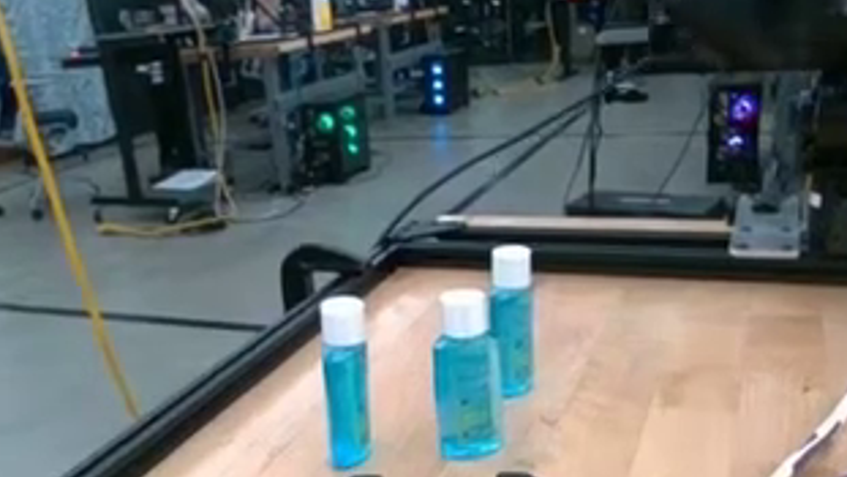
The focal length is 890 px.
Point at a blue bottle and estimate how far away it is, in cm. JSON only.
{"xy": [467, 352], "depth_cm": 45.4}
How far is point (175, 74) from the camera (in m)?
4.77
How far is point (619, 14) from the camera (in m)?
1.31
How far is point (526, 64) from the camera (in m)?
5.73
